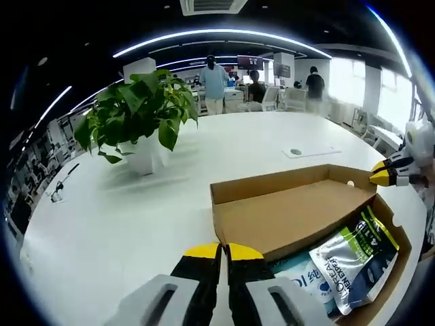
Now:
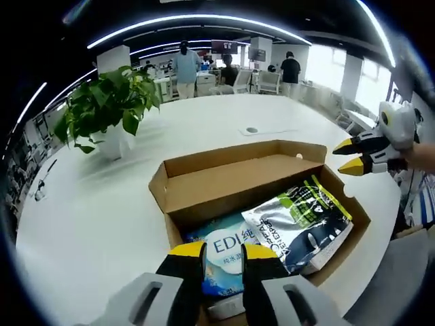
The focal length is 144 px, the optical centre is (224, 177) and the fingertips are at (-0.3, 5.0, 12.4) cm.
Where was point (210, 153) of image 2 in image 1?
[261, 179]
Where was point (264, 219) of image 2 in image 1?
[330, 258]
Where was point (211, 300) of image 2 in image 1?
out of view
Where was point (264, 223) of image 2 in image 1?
[330, 262]
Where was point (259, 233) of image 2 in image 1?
[326, 273]
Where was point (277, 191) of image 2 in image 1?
[340, 226]
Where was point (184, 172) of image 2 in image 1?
[232, 198]
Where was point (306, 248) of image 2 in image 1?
[365, 283]
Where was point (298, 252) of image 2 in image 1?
[359, 288]
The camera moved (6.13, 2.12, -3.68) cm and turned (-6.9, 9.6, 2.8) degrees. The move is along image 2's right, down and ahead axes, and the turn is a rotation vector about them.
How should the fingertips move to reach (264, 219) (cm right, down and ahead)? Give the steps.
Same point in image 1: (330, 258)
Lens distortion: too large to triangulate
Estimated depth ≈ 19.7 cm
Right of the camera ≈ 5.7 cm
Down from the camera ≈ 6.2 cm
Offset = (right, down, depth) - fingertips = (5.7, 6.2, 19.7) - (-0.3, 5.0, 12.4) = (6.0, 1.2, 7.3) cm
Would the fingertips close on that exact spot? no
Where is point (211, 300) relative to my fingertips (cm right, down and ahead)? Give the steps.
Same point in image 1: out of view, so can't triangulate
Estimated depth ≈ 13.6 cm
Right of the camera ≈ -1.7 cm
Down from the camera ≈ 16.2 cm
Offset = (right, down, depth) - fingertips = (-1.7, 16.2, 13.6) - (-0.3, 5.0, 12.4) = (-1.4, 11.2, 1.2) cm
Would the fingertips close on that exact spot? no
